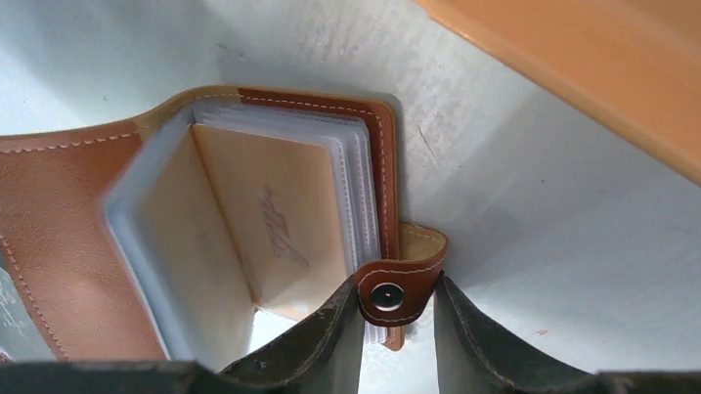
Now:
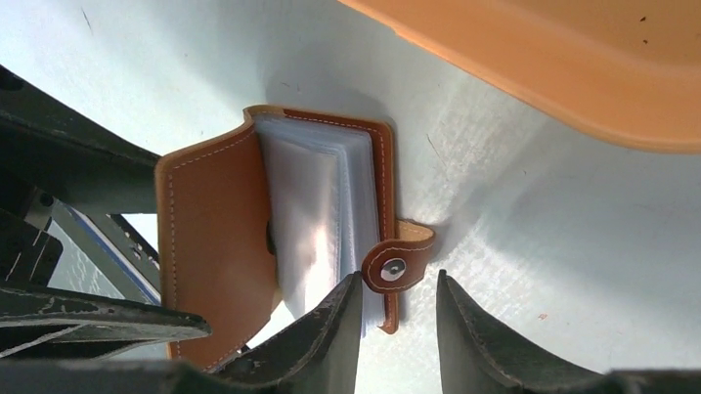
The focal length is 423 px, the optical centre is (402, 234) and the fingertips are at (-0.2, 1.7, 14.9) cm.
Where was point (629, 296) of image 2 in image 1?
[645, 320]
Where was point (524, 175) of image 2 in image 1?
[541, 184]
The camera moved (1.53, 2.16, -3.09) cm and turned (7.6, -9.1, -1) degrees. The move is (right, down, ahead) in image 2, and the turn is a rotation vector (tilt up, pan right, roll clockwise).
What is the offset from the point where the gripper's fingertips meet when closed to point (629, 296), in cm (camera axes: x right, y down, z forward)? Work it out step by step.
In image 1: (645, 320)
Lens distortion: small
Without the rotation = (645, 320) rotated by (-7.6, 9.1, 1) degrees = (755, 400)
Shift in x = 755 - 629 = 126 px
Pixels from centre = 755 - 402 = 353 px
Depth = (focal length · move right - pixels from centre · move ahead) / shift = (423 · 1.53 - 353 · (-3.09)) / 126 = (647.19 - (-1090.77)) / 126 = 1737.96 / 126 = 13.8 cm
Right of the camera = (x - centre x) · depth / focal length = (629 - 402) · 13.8 / 423 = 7.4 cm
Down from the camera = (y - centre y) · depth / focal length = (296 - 234) · 13.8 / 423 = 2.0 cm
Offset = (right, down, depth) - fingertips = (7.4, 2.0, 13.8) - (-0.2, 1.7, 14.9) = (7.6, 0.3, -1.1) cm
If I closed now, would that point be between the fingertips? no
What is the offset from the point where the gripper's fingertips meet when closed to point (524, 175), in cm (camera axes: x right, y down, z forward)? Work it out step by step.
In image 1: (541, 184)
Lens distortion: small
Without the rotation = (541, 184) rotated by (-7.6, 9.1, 1) degrees = (619, 242)
Shift in x = 619 - 524 = 95 px
Pixels from centre = 619 - 402 = 217 px
Depth = (focal length · move right - pixels from centre · move ahead) / shift = (423 · 1.53 - 217 · (-3.09)) / 95 = (647.19 - (-670.53)) / 95 = 1317.72 / 95 = 13.9 cm
Right of the camera = (x - centre x) · depth / focal length = (524 - 402) · 13.9 / 423 = 4.0 cm
Down from the camera = (y - centre y) · depth / focal length = (175 - 234) · 13.9 / 423 = -1.9 cm
Offset = (right, down, depth) - fingertips = (4.0, -1.9, 13.9) - (-0.2, 1.7, 14.9) = (4.2, -3.6, -1.0) cm
If I closed now, would that point be between the fingertips? no
